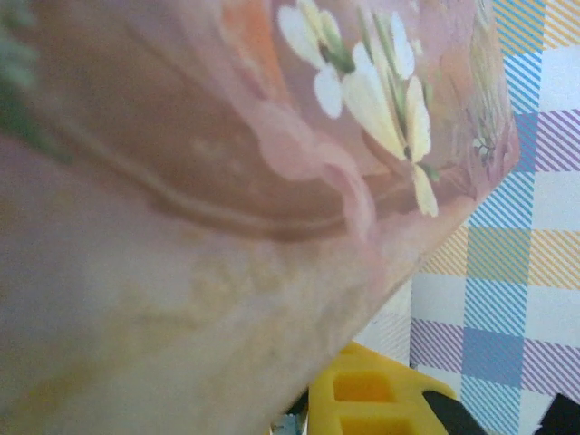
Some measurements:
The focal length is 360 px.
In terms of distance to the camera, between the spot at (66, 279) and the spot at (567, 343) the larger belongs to the spot at (567, 343).
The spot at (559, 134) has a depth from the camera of 51.3 cm.
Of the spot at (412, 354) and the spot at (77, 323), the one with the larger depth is the spot at (412, 354).
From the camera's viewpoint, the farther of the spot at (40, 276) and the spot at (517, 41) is the spot at (517, 41).
